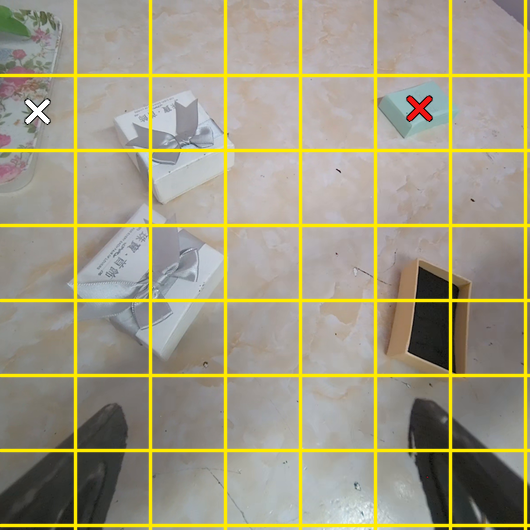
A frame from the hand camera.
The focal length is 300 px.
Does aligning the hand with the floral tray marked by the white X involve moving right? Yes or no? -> no
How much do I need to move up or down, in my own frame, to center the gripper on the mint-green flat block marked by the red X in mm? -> About 70 millimetres up.
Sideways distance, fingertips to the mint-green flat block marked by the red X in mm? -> Around 176 millimetres to the right.
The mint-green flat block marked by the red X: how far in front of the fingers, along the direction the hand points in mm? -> Around 312 millimetres to go.
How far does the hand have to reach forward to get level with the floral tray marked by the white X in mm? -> Roughly 242 millimetres.
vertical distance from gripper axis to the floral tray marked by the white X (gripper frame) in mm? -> A correction of 71 millimetres up.
